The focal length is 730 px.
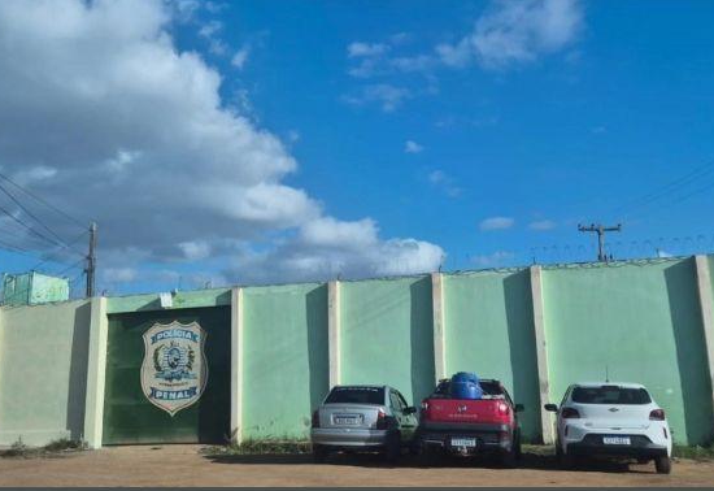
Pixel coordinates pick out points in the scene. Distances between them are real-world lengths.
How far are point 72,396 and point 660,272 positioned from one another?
51.0 feet

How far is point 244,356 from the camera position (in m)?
18.9

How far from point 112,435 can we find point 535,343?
11511 millimetres

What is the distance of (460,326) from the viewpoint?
17256mm

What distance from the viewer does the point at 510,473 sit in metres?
11.9

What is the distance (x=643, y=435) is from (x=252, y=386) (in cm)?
1021

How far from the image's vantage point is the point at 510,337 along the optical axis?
1680 centimetres

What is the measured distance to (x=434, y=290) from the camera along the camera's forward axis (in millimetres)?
17395

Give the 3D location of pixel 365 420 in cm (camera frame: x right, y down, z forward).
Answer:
(16, 321, 1341)

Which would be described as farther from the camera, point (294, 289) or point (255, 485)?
point (294, 289)

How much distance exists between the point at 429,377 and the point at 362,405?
4000 mm

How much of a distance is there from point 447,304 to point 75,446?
10.6 metres

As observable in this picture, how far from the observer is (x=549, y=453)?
1463cm

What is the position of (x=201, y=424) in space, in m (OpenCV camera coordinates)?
(-4.02, 4.63, 19.08)

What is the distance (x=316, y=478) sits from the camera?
1145cm

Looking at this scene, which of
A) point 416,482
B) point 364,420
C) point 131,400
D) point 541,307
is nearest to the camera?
point 416,482

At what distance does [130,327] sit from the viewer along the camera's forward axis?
2035cm

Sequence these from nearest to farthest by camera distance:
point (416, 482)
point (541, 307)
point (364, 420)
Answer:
point (416, 482) < point (364, 420) < point (541, 307)

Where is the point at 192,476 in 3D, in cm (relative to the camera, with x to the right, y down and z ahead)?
(-275, 387, 1235)

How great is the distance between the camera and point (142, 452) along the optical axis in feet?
59.3

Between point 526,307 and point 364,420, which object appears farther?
point 526,307

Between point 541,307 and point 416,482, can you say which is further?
point 541,307

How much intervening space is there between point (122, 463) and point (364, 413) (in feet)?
18.6
